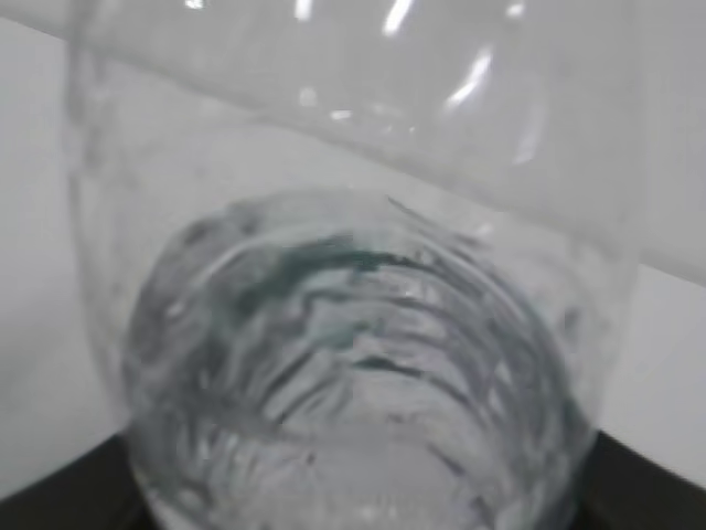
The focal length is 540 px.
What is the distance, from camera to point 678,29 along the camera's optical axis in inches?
14.30

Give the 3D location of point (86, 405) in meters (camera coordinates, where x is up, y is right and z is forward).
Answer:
(-0.085, -0.143, 0.290)

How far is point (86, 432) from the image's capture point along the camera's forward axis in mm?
278

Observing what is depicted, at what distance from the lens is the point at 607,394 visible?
32.9cm

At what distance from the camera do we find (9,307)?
13.24 inches

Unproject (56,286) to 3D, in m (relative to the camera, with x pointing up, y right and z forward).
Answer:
(-0.027, -0.194, 0.354)

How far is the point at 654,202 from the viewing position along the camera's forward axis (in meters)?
0.432

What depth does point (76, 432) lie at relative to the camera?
277 mm

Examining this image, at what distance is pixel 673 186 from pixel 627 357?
0.150 meters

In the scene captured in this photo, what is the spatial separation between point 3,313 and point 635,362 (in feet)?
1.302

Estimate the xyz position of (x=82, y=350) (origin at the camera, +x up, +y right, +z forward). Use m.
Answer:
(-0.061, -0.159, 0.316)

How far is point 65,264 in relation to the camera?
0.369 meters

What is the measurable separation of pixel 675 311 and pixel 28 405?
41.7 cm

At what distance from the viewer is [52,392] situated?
0.963 feet

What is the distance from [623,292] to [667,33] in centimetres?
17.9

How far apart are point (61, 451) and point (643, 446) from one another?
0.308 m

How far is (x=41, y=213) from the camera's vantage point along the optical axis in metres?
0.403

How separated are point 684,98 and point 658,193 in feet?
0.251
